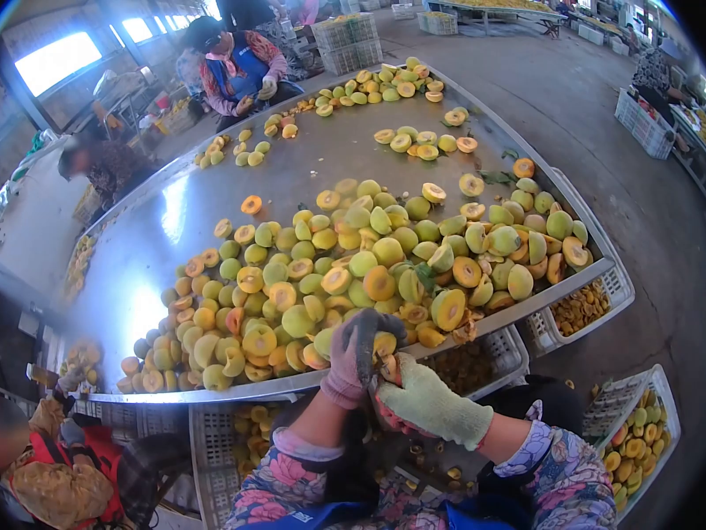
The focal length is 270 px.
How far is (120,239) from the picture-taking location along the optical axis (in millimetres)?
965

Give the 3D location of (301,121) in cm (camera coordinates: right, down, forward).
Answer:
(-19.5, -55.8, 93.0)

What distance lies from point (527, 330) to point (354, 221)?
1.889 feet

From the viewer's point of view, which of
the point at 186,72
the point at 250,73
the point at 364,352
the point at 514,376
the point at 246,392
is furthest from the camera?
the point at 186,72

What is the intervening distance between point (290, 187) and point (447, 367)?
2.253 ft

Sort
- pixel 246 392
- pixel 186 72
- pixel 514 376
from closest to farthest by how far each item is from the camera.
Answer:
1. pixel 246 392
2. pixel 514 376
3. pixel 186 72

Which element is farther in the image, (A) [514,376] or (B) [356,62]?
(B) [356,62]

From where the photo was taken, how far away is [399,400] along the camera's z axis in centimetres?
27.7

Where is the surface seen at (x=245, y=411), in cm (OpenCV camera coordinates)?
(-34.3, 47.6, 73.3)

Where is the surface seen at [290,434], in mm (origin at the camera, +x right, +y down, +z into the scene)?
(-79, 223, 298)

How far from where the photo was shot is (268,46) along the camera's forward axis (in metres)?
0.97

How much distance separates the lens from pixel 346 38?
1.76 meters

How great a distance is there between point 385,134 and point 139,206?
1244 millimetres

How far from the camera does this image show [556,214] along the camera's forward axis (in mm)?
427

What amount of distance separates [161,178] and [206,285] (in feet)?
2.75

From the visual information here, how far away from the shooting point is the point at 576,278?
365mm

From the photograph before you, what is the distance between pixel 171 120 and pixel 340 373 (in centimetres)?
348.1

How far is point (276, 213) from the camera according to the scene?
69.4cm

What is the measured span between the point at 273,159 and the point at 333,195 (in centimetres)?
34.9

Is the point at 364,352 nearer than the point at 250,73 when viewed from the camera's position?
Yes

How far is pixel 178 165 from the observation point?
1.00m

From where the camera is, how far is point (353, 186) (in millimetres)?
656
